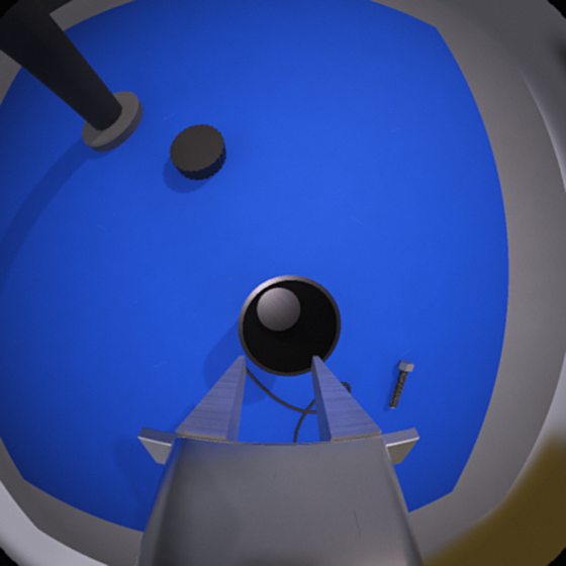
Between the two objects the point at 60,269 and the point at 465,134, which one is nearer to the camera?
the point at 60,269

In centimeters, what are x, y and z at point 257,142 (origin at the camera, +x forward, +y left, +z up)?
(24.0, 2.9, 16.0)

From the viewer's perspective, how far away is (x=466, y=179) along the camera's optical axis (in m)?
0.276

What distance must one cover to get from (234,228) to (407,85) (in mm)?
367

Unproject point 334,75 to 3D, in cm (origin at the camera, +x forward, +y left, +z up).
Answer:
(24.6, -7.2, 29.4)

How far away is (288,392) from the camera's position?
0.256 m

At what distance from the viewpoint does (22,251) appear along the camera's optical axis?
204 millimetres

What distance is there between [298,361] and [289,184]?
7.10 inches

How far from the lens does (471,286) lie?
0.282 m

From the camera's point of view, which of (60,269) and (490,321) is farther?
(490,321)

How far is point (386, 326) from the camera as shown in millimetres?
266

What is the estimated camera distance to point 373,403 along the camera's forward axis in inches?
10.61

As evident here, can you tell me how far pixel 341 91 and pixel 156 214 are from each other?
0.287 metres

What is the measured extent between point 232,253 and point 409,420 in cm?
33.5

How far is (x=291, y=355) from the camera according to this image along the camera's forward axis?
19.0 cm

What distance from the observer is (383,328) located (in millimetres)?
266

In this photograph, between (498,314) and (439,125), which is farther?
(498,314)
